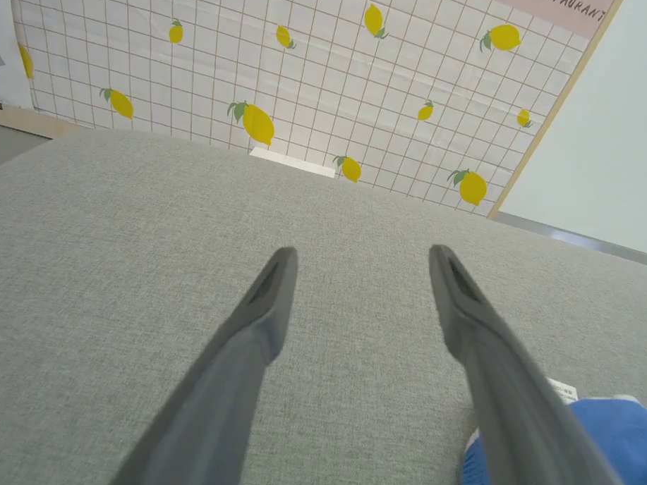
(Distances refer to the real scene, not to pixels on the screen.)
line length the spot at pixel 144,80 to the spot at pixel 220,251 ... 0.772 metres.
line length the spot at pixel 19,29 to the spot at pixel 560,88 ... 1.239 metres.
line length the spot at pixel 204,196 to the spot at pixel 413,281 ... 0.189 metres.
